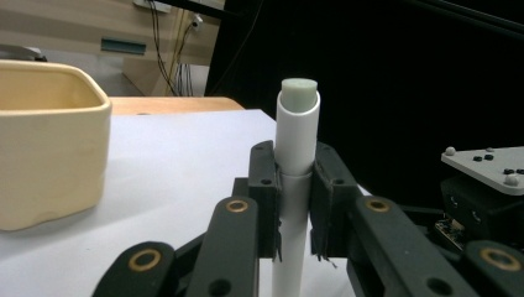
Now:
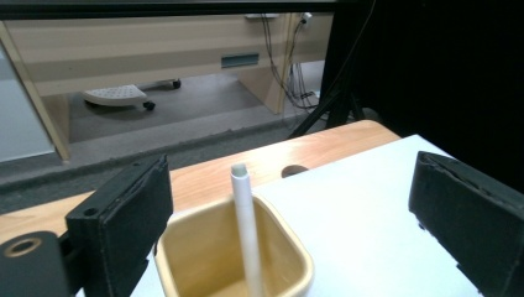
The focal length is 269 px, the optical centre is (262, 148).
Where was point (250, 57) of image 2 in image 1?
[135, 46]
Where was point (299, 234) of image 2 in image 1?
[135, 149]
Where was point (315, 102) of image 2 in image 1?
hidden
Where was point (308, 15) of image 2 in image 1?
[199, 19]
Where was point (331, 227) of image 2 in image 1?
[166, 149]
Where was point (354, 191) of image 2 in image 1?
[194, 131]
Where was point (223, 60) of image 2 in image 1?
[103, 41]
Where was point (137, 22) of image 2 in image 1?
out of view
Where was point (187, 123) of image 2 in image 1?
hidden
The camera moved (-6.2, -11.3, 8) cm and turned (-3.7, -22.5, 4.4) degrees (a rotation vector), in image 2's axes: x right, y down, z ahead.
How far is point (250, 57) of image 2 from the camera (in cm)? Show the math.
In image 1: (135, 46)
Lens distortion: small
Without the rotation = (135, 46) rotated by (3.7, 22.5, -4.4) degrees = (240, 42)
Parallax in y = 42 - 57 = -15 px
Pixels from centre = 42 - 148 = -106 px
Depth = (focal length · move down - pixels from centre · move ahead) / parallax = (269 · (-11.3) - (-106) · 8) / (-15) = (-3039.7 - (-848)) / (-15) = -2191.7 / (-15) = 146.1 cm
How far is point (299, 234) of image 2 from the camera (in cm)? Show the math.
In image 1: (135, 149)
Lens distortion: small
Without the rotation = (135, 149) rotated by (3.7, 22.5, -4.4) degrees = (249, 137)
Parallax in y = 137 - 234 = -97 px
Pixels from centre = 137 - 148 = -11 px
Depth = (focal length · move down - pixels from centre · move ahead) / parallax = (269 · (-11.3) - (-11) · 8) / (-97) = (-3039.7 - (-88)) / (-97) = -2951.7 / (-97) = 30.4 cm
